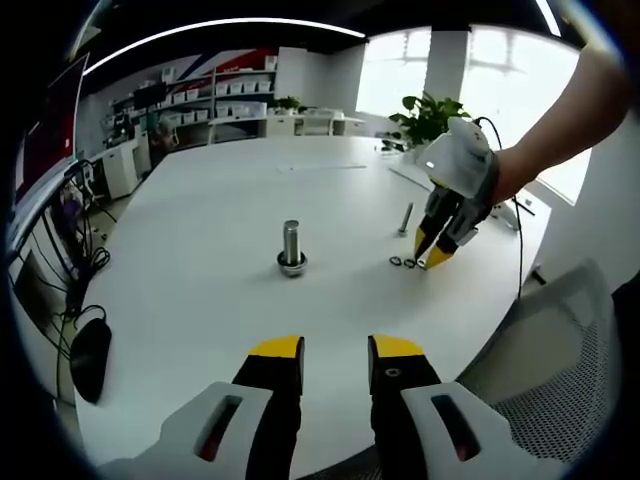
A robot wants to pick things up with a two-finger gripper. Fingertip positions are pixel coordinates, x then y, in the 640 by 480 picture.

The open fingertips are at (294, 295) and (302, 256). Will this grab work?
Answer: No

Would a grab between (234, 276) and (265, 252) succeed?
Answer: No

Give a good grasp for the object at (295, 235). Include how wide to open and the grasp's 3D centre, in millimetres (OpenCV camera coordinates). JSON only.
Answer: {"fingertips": [[271, 251], [311, 242]], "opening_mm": 49, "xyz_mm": [-47, 4, 243]}

